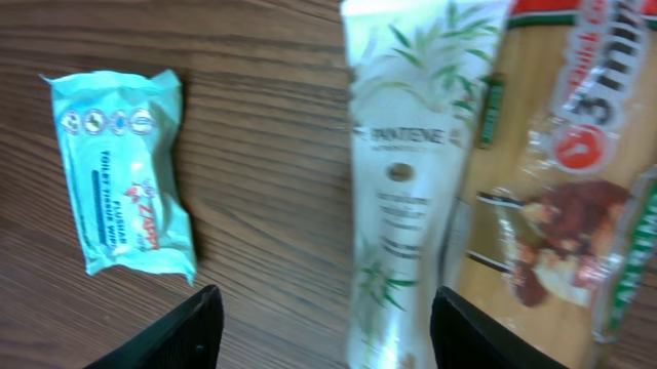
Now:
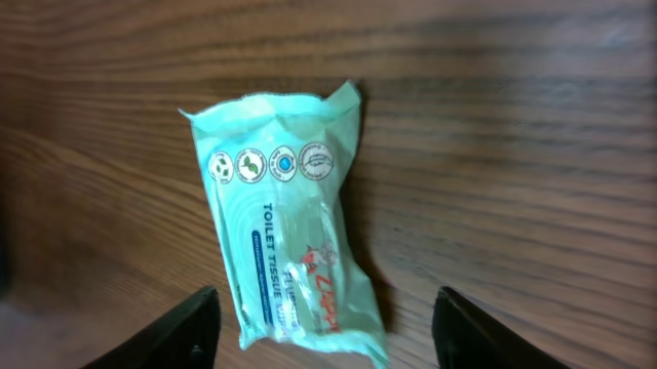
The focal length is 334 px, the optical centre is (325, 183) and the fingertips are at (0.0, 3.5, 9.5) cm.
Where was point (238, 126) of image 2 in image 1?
[90, 93]
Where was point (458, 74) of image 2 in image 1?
[247, 74]
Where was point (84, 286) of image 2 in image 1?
out of view
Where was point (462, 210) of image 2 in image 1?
[250, 167]
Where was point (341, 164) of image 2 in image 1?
[163, 126]
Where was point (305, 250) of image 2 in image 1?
[130, 185]
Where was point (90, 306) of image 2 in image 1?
out of view
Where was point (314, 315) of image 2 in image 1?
[137, 235]
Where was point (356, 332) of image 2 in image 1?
[171, 250]
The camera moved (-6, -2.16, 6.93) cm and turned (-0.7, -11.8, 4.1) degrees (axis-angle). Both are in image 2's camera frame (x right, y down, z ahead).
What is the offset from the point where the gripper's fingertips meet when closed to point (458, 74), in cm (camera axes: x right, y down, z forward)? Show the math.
Same point in image 1: (247, 74)
Lens distortion: small
Without the rotation = (247, 74) rotated by (0.7, 11.8, -4.1) degrees = (309, 76)
Disparity in x = 309 - 458 = -149 px
Pixels from centre = 309 - 325 = -16 px
Depth = (focal length × move right - pixels from centre × move ahead) / disparity = (334 × (-6) - (-16) × 6.93) / (-149) = (-2004 - (-110.88)) / (-149) = -1893.12 / (-149) = 12.7 cm
Right of the camera = (x - centre x) × depth / focal length = (458 - 325) × 12.7 / 334 = 5.1 cm
Down from the camera = (y - centre y) × depth / focal length = (74 - 183) × 12.7 / 334 = -4.1 cm
Offset = (right, down, depth) - fingertips = (5.1, -4.1, 12.7) - (0.0, 3.5, 9.5) = (5.1, -7.6, 3.2) cm
Is that point where the fingertips would close? no
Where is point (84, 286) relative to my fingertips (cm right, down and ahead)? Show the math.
Same point in image 1: out of view, so can't triangulate
Depth by eye ≈ 25.2 cm
Right of the camera ≈ -18.4 cm
Down from the camera ≈ 7.9 cm
Offset = (right, down, depth) - fingertips = (-18.4, 7.9, 25.2) - (0.0, 3.5, 9.5) = (-18.4, 4.4, 15.7) cm
Is that point where the fingertips would close? no
